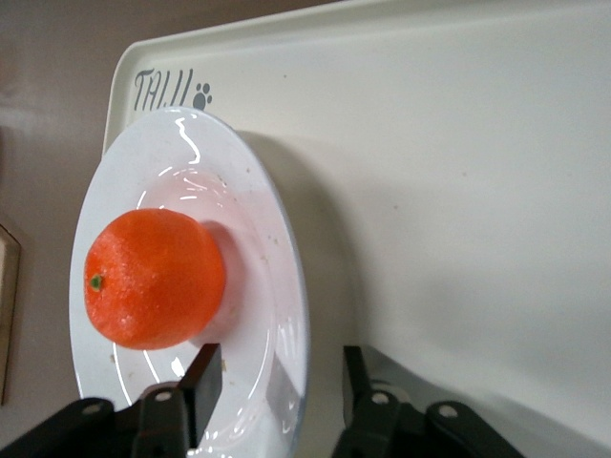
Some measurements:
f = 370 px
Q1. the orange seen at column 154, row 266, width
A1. The estimated width of the orange seen at column 154, row 266 is 6.6 cm.

